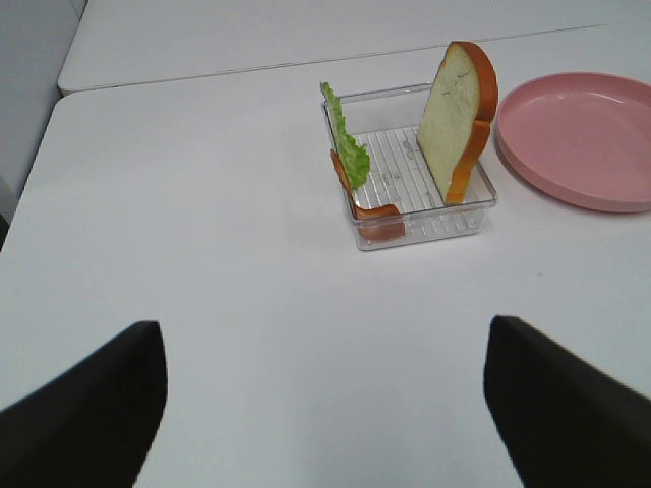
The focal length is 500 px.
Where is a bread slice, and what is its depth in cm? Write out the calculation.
Location: (462, 102)
Opposite edges: (436, 185), (480, 48)
Apparent span = sqrt((480 - 436)^2 + (185 - 48)^2) = 144 px
Actual span: about 13.9 cm
Depth = focal length * actual span / apparent span = 500 * 13.9 / 144 = 48.3 cm
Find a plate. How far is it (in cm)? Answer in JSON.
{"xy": [573, 129], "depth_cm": 57.2}
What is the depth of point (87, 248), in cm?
49.7
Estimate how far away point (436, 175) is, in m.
0.520
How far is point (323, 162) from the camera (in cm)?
56.4
